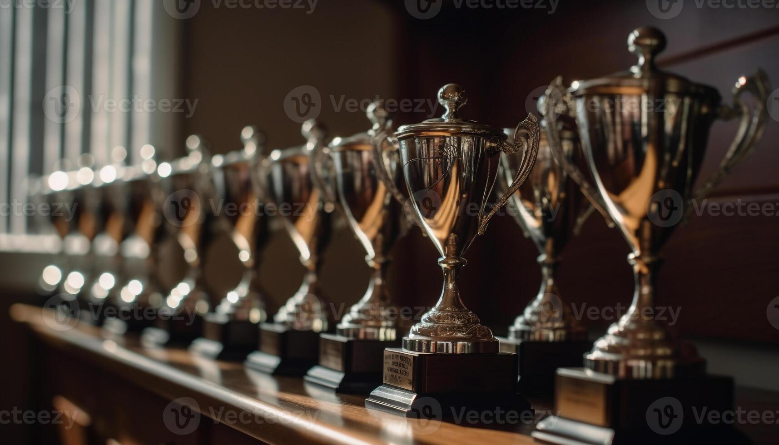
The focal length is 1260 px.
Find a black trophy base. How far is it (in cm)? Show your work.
Location: (446, 384)
Opposite edges: (374, 389), (516, 386)
Size in the image = √((516 - 374)² + (389 - 386)²) = 142 px
Real size ≈ 12.3 cm
Depth = focal length × real size / size in the image = 1260 × 12.3 / 142 = 109.1 cm
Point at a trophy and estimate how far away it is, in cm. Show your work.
Location: (452, 228)
Opposite edges: (445, 413), (461, 88)
Size in the image = √((461 - 445)² + (413 - 88)²) = 325 px
Real size ≈ 28.7 cm
Depth = focal length × real size / size in the image = 1260 × 28.7 / 325 = 111.3 cm
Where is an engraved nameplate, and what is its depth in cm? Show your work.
Location: (582, 401)
Opposite edges: (556, 383), (609, 422)
Size in the image = √((609 - 556)² + (422 - 383)²) = 66 px
Real size ≈ 5.0 cm
Depth = focal length × real size / size in the image = 1260 × 5.0 / 66 = 95.5 cm
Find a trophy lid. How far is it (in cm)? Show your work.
Location: (643, 71)
Opposite edges: (572, 84), (712, 87)
Size in the image = √((712 - 572)² + (87 - 84)²) = 140 px
Real size ≈ 11.0 cm
Depth = focal length × real size / size in the image = 1260 × 11.0 / 140 = 99.0 cm
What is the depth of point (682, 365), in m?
0.96
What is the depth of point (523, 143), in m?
1.13
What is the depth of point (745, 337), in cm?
141.7
